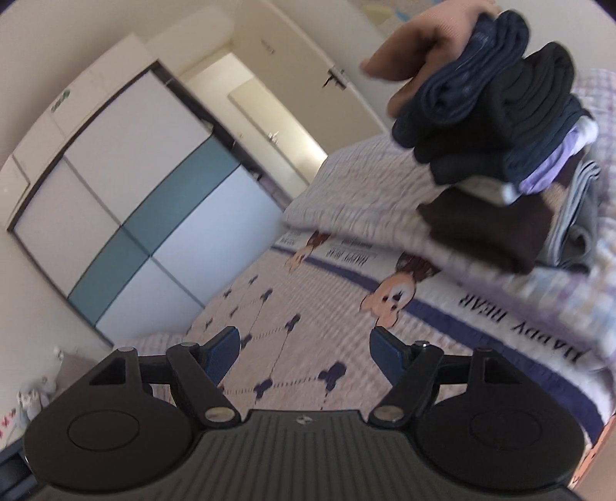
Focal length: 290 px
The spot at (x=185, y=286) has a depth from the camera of 181.4cm.
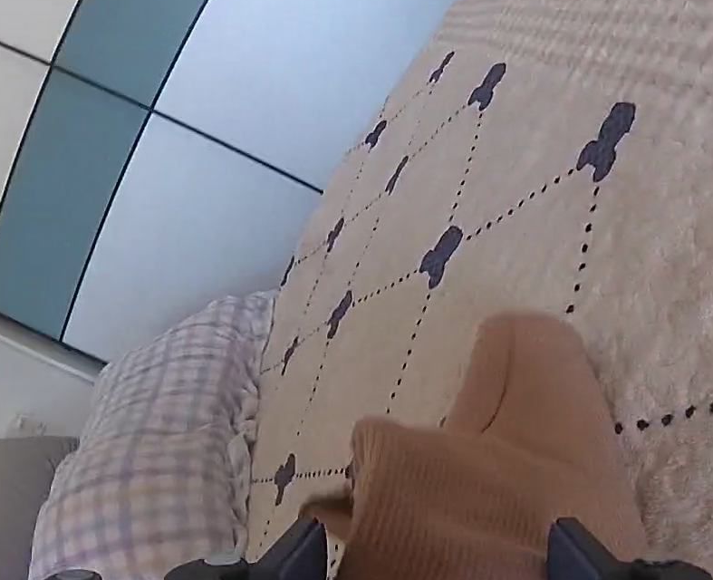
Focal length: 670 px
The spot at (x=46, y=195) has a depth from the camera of 162.6cm.
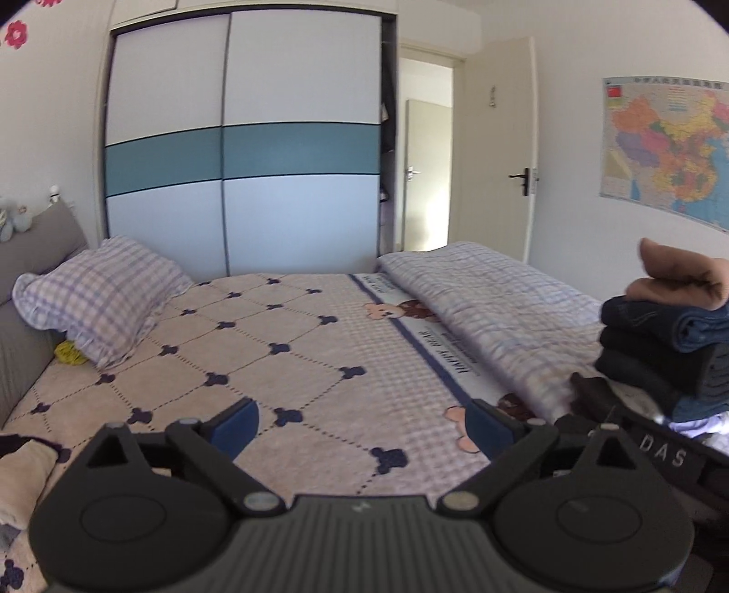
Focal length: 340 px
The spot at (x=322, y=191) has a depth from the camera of 172.9cm.
